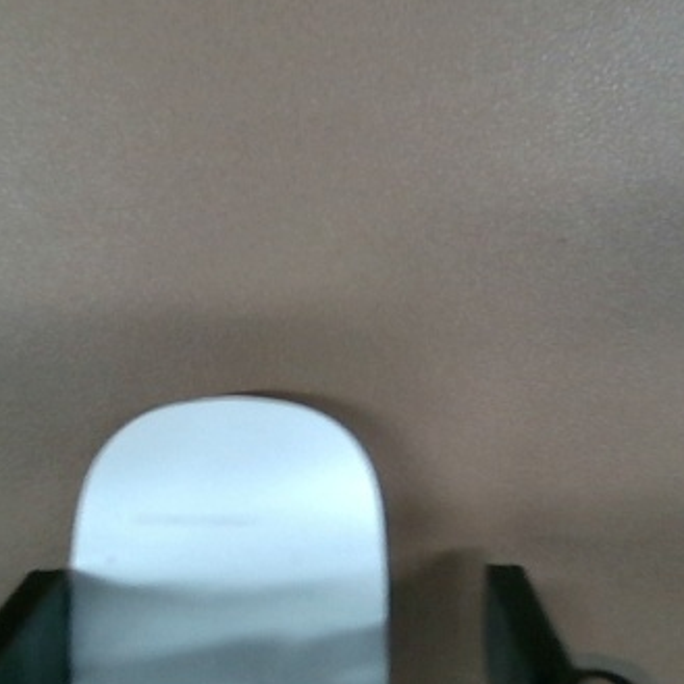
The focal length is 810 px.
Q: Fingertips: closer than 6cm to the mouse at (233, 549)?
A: Yep
